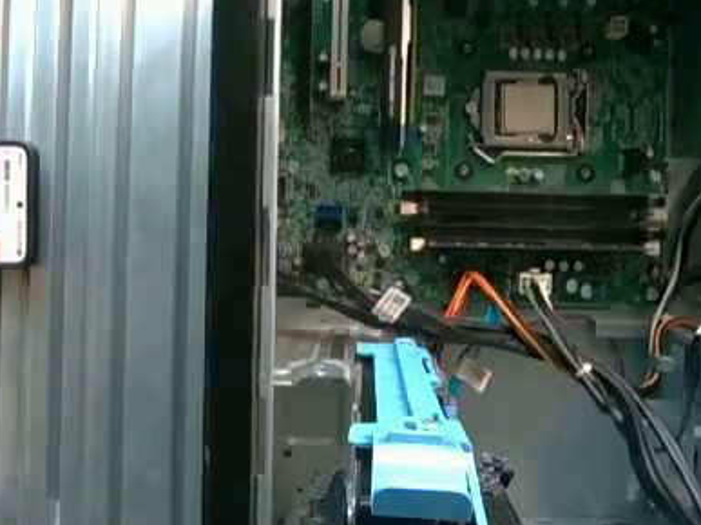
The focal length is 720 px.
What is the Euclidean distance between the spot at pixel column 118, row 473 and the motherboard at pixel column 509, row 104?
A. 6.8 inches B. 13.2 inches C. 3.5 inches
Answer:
B
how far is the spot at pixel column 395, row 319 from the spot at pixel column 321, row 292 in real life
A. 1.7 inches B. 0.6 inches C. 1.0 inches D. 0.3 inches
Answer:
A
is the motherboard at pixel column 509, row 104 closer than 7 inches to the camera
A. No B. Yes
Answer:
A
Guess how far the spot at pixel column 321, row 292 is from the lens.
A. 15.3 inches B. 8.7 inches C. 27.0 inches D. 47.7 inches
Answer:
A
